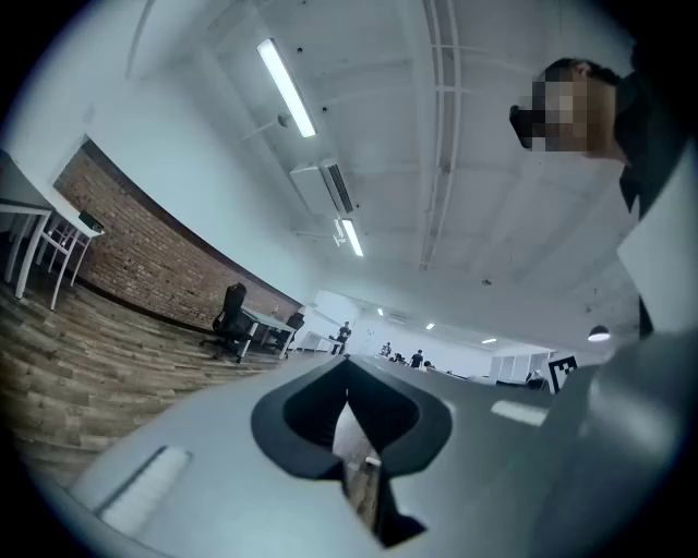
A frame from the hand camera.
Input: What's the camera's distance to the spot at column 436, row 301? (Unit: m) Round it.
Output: around 3.7 m
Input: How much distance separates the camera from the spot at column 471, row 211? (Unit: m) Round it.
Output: around 2.2 m
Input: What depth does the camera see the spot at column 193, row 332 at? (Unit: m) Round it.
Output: around 1.9 m
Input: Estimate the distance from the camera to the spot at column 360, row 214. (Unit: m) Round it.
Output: around 3.1 m
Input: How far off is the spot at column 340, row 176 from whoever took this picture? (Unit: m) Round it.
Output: around 1.9 m
